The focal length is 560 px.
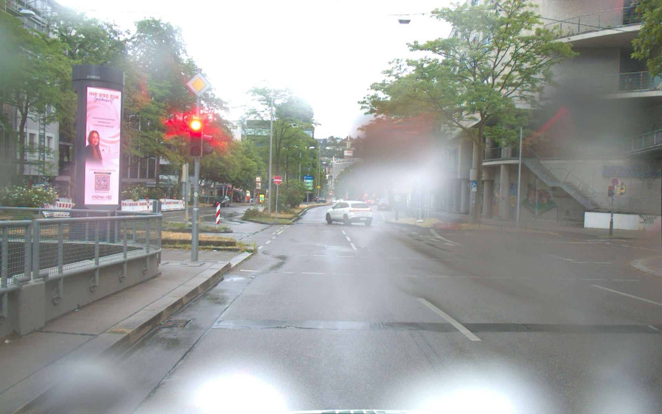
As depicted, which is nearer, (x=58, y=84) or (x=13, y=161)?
(x=58, y=84)

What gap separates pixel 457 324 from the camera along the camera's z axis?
7.38 meters

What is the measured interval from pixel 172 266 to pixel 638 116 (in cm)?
4209

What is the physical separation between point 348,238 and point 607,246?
10.9 meters

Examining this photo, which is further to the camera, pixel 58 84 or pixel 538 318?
pixel 58 84

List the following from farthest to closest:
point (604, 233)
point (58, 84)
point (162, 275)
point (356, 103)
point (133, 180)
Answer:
point (133, 180), point (356, 103), point (58, 84), point (604, 233), point (162, 275)

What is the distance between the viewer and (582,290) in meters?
10.5

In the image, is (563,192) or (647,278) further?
(563,192)

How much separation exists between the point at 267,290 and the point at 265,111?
38.8 meters

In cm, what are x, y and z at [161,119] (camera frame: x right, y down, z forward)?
(-1622, -743, 5160)

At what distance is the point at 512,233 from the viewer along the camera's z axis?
105ft

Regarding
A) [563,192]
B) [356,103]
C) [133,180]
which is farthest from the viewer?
[133,180]

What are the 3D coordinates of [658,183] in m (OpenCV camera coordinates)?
(21.77, -1.31, 37.60)

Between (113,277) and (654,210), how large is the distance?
125ft

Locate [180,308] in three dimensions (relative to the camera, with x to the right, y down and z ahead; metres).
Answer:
(-2.23, 1.43, 7.94)

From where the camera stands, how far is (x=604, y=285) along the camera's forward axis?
1129 cm

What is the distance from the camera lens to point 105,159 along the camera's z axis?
54.6 ft

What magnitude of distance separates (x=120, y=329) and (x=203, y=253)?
9.80 meters

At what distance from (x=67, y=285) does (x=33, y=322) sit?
97 centimetres

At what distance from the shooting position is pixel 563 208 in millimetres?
42066

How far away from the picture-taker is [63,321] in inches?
253

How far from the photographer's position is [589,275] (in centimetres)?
1301

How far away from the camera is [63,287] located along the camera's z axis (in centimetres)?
641
